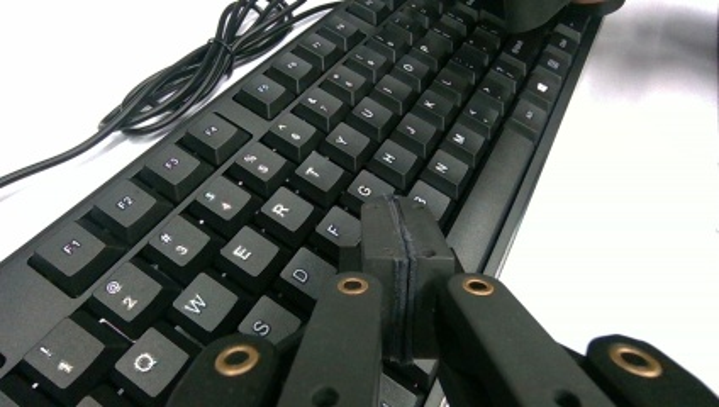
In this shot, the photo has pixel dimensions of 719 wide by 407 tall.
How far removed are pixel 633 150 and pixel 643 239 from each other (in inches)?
2.32

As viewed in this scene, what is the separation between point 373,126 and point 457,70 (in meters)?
0.061

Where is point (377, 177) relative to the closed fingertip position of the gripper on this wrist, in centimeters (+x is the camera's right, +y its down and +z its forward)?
(-0.3, -1.8, 3.0)

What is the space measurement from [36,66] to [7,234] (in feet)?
0.285

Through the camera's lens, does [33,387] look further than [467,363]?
Yes

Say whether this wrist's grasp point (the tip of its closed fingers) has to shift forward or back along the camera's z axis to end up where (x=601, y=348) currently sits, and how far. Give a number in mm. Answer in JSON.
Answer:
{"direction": "back", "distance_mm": 58}

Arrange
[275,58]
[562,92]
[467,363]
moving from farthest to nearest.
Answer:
[562,92]
[275,58]
[467,363]

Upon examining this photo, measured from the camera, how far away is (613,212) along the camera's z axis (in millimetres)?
172

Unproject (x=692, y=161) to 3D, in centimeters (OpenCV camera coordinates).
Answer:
(18.3, -2.3, 20.1)

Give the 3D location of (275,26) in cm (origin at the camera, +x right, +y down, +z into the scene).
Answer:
(-4.5, -9.5, 19.5)

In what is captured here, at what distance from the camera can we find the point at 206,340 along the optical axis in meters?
0.102

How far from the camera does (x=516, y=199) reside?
15.0cm

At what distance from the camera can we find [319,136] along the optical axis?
0.146m

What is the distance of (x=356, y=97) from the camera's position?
0.160 meters

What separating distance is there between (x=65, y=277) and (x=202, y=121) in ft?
0.218

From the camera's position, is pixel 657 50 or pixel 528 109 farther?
pixel 657 50

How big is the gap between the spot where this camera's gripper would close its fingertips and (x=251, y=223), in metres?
0.048

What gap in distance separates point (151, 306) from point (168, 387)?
0.022m

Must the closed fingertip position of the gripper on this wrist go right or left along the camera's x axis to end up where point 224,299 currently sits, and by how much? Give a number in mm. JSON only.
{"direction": "left", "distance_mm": 49}

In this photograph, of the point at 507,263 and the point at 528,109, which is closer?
the point at 507,263

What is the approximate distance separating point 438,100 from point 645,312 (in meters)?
0.122

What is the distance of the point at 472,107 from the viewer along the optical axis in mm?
167

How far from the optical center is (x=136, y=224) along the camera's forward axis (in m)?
0.113

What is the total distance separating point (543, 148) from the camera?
167 mm

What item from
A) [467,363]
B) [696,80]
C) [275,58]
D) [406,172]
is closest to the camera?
[467,363]

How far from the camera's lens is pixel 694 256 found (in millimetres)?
166

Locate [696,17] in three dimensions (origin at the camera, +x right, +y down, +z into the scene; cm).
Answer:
(26.2, -14.5, 28.6)
